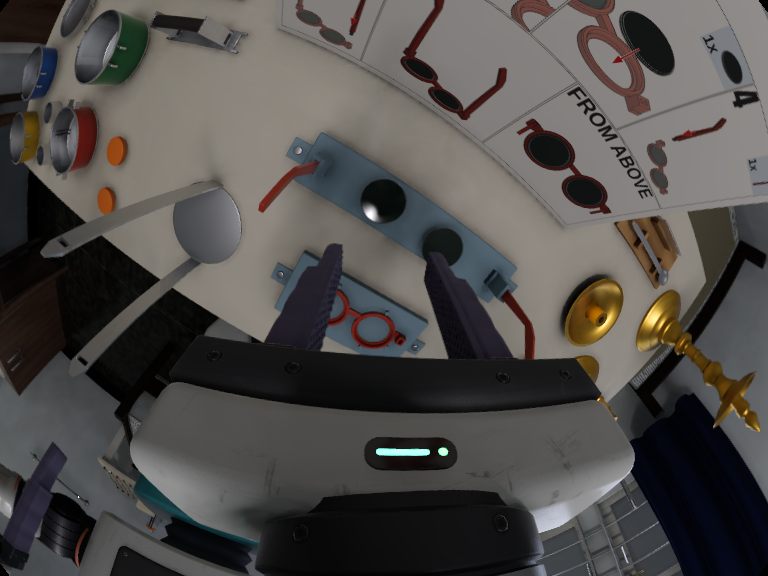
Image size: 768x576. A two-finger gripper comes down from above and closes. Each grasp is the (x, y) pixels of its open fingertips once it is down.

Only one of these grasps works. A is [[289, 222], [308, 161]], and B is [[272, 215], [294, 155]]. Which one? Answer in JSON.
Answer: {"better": "B", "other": "slips"}

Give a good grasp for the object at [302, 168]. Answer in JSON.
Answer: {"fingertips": [[268, 173], [304, 188]]}

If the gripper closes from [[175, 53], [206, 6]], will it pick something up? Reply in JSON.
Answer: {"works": true}

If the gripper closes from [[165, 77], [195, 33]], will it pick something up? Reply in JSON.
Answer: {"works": false, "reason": "finger_hits_object"}

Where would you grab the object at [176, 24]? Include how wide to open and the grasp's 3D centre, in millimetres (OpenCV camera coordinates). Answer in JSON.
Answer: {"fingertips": [[184, 44], [199, 13]], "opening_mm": 40, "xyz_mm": [-209, -282, 165]}

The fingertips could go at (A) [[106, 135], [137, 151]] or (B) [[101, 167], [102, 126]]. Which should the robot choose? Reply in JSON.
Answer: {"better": "A", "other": "misses"}

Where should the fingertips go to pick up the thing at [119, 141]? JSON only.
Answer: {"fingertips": [[119, 172], [120, 128]]}

